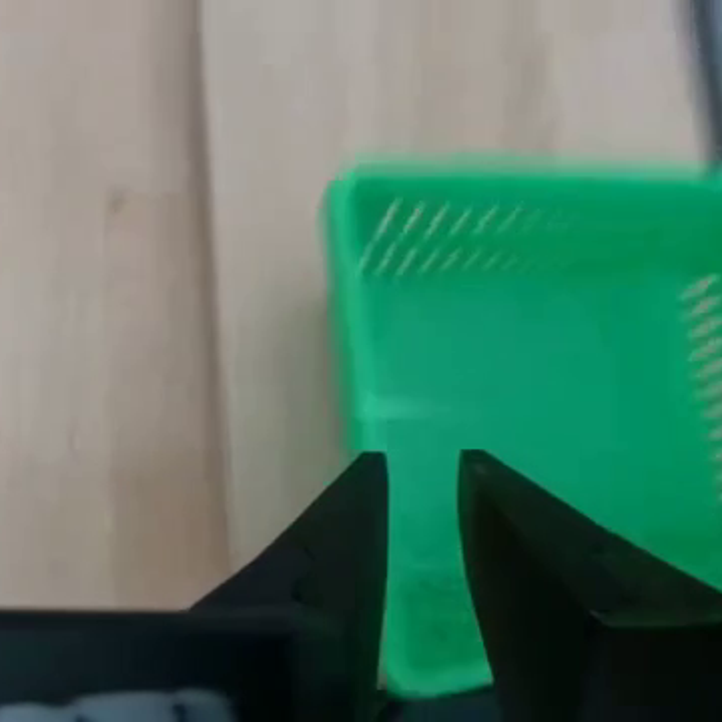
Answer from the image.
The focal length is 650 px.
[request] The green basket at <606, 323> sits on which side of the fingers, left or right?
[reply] Right, I think.
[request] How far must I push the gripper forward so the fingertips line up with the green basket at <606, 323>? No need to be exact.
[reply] 11 centimeters from the fingertips.
